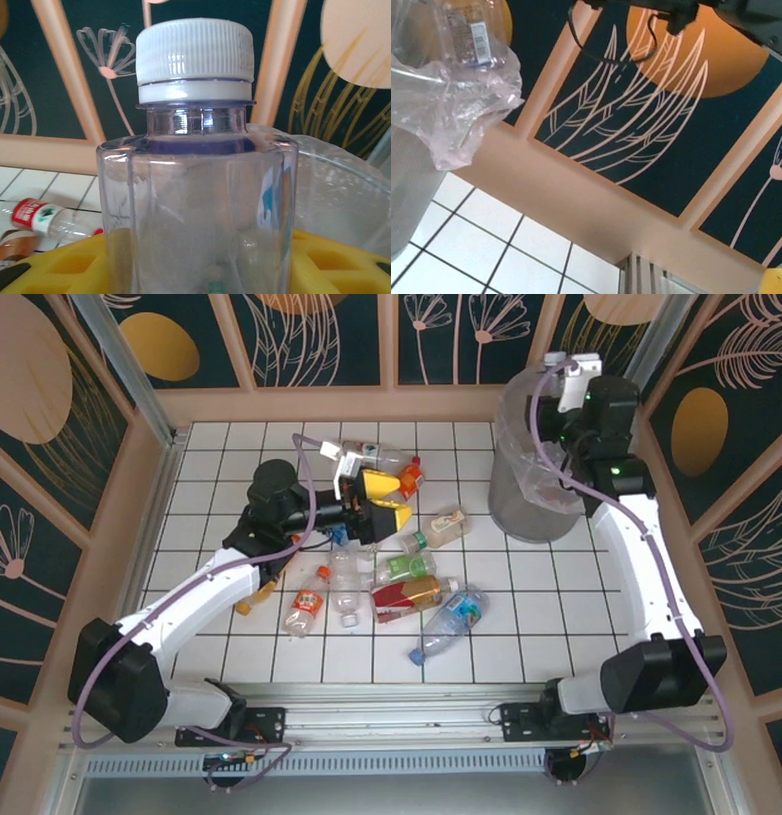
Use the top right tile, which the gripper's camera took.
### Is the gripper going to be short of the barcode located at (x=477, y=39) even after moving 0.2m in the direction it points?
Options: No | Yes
Yes

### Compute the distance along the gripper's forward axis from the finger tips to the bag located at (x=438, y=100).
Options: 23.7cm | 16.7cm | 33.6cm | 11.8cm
23.7cm

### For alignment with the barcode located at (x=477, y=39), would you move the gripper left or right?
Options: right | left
left

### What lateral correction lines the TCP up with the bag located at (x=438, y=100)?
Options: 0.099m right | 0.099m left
0.099m left

